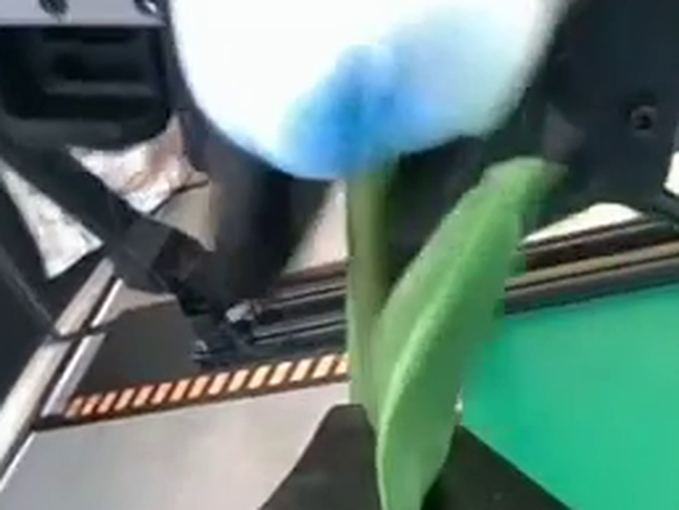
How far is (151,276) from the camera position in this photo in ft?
2.572

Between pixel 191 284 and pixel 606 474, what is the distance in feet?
1.347

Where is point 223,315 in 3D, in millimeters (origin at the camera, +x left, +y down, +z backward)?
(116, 61, -845)

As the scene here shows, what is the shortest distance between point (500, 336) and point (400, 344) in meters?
0.651

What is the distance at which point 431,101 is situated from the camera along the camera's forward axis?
0.098m

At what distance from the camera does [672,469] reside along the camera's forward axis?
0.558 m

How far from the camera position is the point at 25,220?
2902 millimetres

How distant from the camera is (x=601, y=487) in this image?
1.857 feet

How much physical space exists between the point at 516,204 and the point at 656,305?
25.12 inches

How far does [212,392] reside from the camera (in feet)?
7.465

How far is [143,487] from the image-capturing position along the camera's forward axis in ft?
6.796

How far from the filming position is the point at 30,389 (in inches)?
104.53

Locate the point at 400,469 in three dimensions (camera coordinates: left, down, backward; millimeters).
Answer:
(-6, 21, -85)

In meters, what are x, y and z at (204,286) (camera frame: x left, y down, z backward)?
(0.129, 0.031, -0.814)

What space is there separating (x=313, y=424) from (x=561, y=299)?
136.1 centimetres

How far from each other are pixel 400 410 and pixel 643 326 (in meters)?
0.629

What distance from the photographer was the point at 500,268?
0.281 feet

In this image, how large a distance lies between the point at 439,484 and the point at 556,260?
0.691 m
